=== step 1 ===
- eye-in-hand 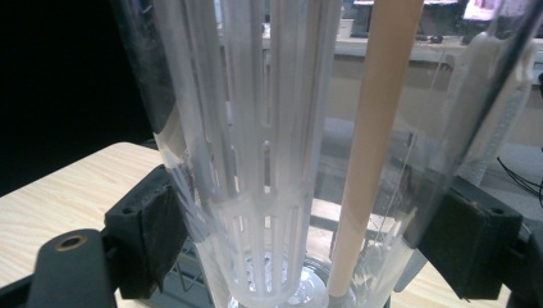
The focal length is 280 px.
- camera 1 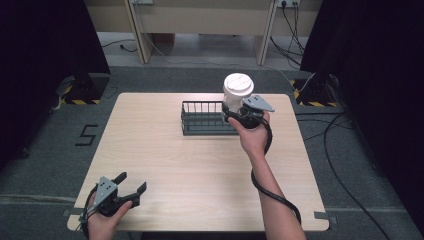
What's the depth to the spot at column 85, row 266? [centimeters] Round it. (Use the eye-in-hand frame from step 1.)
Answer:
5 cm.
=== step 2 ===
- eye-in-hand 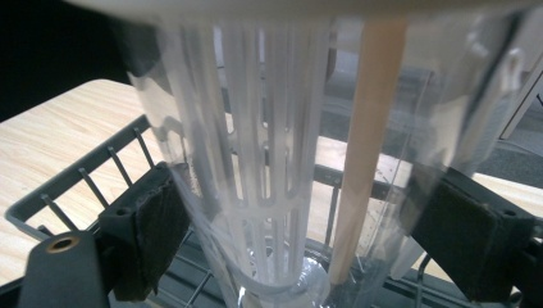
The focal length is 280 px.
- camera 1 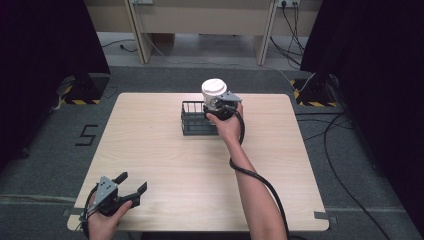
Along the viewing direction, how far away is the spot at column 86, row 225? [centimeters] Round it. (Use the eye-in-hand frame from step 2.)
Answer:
24 cm.
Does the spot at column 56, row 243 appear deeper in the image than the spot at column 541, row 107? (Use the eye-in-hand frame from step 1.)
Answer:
No.
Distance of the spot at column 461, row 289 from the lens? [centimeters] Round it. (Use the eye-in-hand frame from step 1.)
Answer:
7 cm.
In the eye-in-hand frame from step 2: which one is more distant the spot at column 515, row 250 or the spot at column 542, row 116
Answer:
The spot at column 542, row 116.
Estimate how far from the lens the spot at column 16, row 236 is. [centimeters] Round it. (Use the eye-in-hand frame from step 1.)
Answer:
36 cm.
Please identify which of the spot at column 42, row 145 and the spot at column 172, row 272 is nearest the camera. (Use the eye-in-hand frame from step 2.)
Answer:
The spot at column 172, row 272.
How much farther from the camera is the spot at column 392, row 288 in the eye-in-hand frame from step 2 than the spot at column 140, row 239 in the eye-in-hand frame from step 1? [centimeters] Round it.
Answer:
10 cm.
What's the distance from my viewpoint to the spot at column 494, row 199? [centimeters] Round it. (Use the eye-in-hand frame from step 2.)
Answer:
7 cm.
